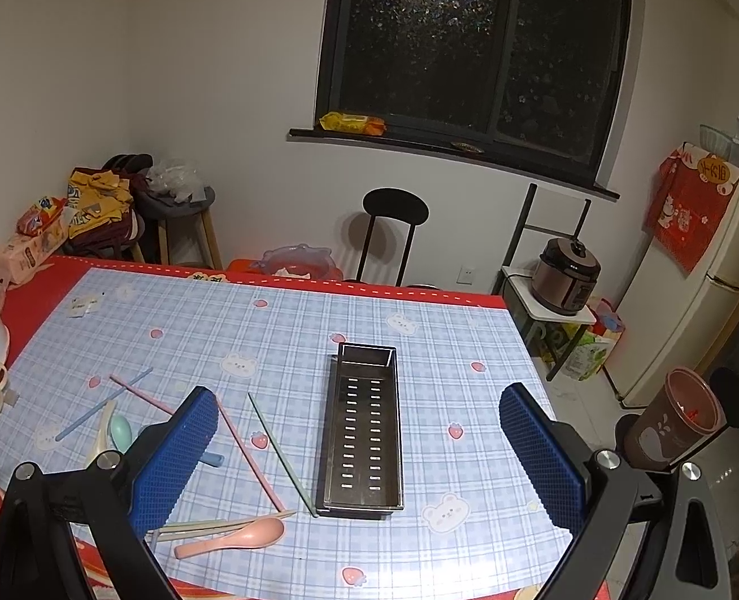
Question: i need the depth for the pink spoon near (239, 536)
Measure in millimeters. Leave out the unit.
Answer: 324

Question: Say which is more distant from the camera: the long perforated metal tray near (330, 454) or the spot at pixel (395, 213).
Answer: spot at pixel (395, 213)

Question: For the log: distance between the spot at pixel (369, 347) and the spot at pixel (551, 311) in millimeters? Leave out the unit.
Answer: 1088

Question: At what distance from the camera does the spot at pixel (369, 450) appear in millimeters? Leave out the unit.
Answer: 469

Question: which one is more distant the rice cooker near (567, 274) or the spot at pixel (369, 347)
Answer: rice cooker near (567, 274)

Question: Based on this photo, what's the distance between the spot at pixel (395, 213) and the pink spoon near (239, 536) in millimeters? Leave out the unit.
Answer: 1142

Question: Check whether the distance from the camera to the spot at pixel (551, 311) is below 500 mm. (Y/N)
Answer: N

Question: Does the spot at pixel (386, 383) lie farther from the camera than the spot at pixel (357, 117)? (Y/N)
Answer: N

